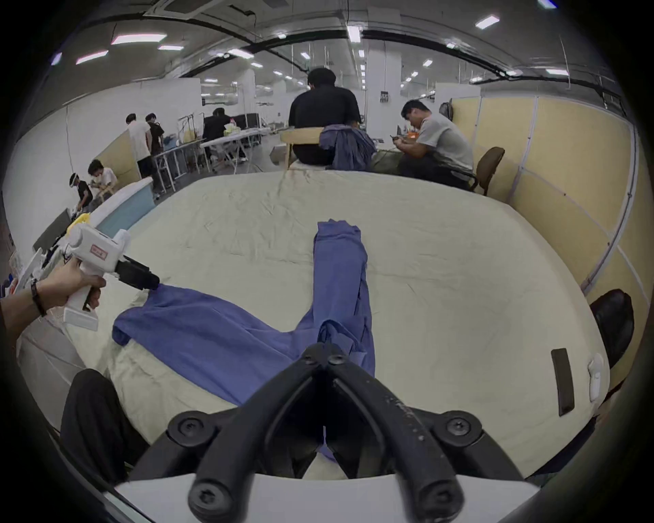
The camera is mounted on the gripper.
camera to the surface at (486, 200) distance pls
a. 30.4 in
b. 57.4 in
a
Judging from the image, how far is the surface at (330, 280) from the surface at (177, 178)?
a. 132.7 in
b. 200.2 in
b
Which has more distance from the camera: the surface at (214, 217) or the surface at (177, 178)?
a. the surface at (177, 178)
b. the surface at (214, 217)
a
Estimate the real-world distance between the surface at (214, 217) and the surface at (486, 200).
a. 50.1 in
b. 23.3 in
a
